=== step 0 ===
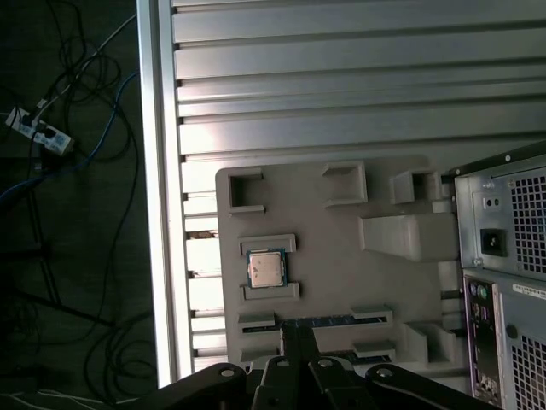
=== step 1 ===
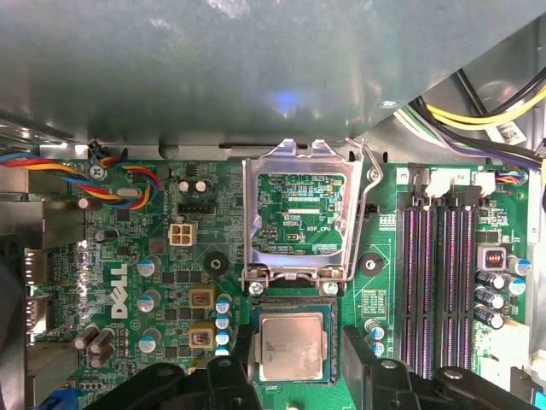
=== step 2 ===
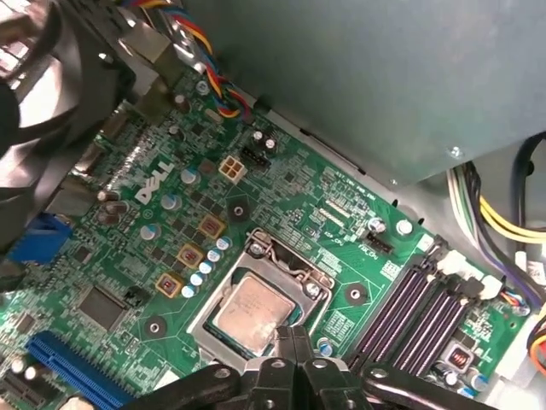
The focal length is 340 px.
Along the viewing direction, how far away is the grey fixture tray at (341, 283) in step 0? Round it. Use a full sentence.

The range from the camera to the grey fixture tray at (341, 283) in step 0 is 34 centimetres.

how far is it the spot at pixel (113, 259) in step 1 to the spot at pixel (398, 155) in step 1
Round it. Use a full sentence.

distance from the spot at pixel (113, 259) in step 1 to the spot at pixel (398, 155) in step 1 is roughly 15 centimetres

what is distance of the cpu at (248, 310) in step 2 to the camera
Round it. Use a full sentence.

Measured from the camera, the cpu at (248, 310) in step 2 is 17 centimetres away.

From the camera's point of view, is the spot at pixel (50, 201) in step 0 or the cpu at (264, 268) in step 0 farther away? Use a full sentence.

As for the cpu at (264, 268) in step 0 and the spot at pixel (50, 201) in step 0, the farther away is the spot at pixel (50, 201) in step 0.

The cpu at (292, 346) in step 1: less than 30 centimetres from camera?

Yes.

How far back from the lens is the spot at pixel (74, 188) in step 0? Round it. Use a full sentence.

The spot at pixel (74, 188) in step 0 sits 117 centimetres from the camera.

